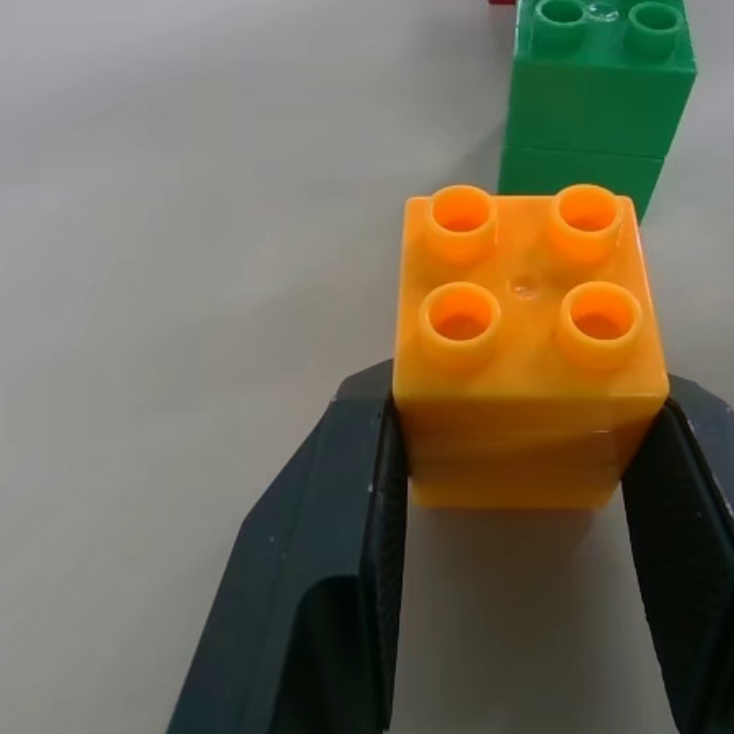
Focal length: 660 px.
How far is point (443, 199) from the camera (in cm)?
8.7
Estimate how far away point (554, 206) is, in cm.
8.4
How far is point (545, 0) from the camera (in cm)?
11.3
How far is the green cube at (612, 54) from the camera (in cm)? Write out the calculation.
Real size ≈ 3.1 cm
Edges: (515, 47), (695, 61)
Apparent size = √((695 - 515)² + (61 - 47)²) = 181 px
Distance from the camera = focal length · real size / apparent size = 660 · 3.1 / 181 = 11.3 cm
